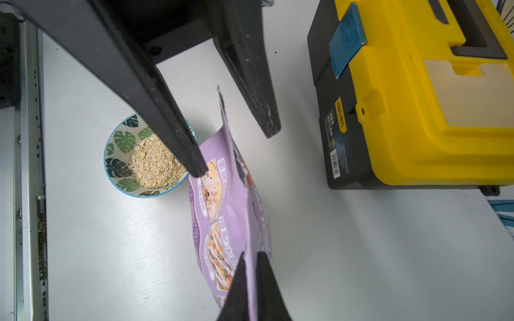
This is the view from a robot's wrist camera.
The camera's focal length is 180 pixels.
Measured from the fingertips in the gripper frame, the bowl seen at (132, 130) lies 18 cm left, 0 cm up and 20 cm forward.
